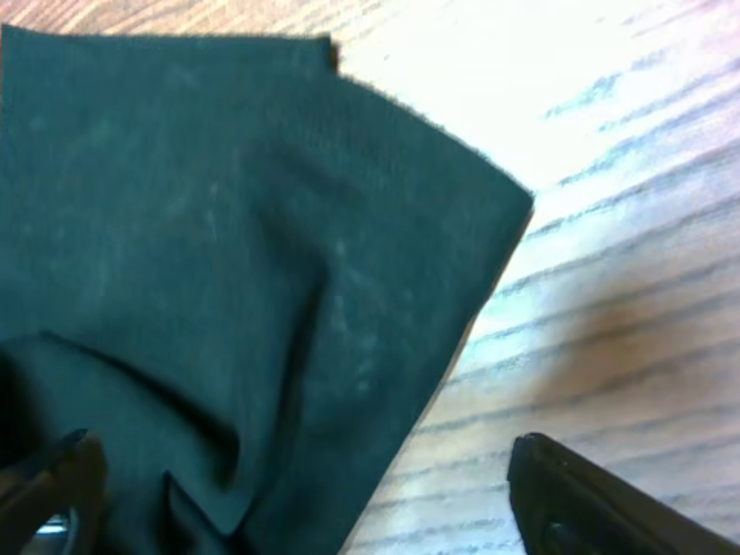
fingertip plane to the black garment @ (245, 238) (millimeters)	77
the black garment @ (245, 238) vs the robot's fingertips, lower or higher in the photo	higher
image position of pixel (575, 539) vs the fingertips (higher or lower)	lower
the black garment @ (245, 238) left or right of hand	left
